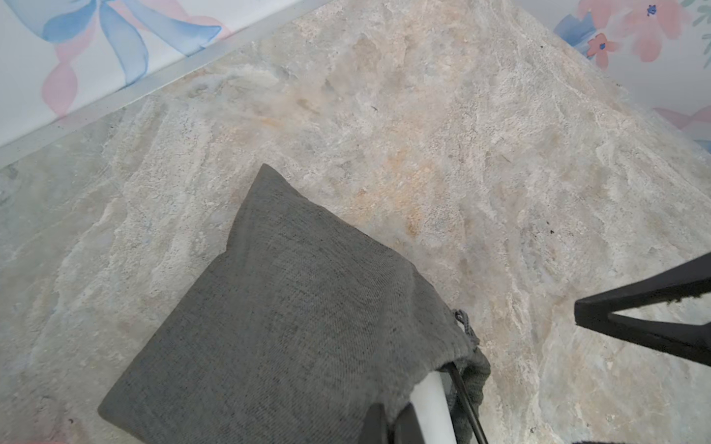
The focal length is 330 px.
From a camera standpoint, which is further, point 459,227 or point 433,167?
point 433,167

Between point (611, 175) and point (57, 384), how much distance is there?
562 millimetres

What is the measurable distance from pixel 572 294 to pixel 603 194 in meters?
0.133

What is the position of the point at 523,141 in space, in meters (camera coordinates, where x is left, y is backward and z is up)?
(-0.205, -0.380, 0.091)

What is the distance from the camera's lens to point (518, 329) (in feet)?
0.956

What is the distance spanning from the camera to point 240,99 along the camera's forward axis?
0.377 m

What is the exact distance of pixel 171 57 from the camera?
1.330 feet

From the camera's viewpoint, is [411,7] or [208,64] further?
[411,7]

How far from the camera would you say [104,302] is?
286 mm

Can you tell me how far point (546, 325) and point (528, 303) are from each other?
0.024 m

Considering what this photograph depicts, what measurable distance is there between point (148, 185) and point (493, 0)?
510 millimetres

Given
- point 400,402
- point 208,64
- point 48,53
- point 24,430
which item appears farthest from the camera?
point 208,64

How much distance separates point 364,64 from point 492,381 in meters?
0.358

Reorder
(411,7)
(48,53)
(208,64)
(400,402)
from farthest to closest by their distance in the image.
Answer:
(411,7), (208,64), (48,53), (400,402)

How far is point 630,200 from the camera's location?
35.7 centimetres

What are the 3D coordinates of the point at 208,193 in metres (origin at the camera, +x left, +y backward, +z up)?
(0.136, -0.330, 0.025)

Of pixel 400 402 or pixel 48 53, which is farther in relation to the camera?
pixel 48 53

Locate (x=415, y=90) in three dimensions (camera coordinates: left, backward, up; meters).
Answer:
(-0.076, -0.401, 0.151)

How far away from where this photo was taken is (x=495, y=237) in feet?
1.073

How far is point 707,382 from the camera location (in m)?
0.279

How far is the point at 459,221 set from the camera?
332mm

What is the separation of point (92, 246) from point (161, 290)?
0.071 meters

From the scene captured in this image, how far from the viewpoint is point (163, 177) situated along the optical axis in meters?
0.334
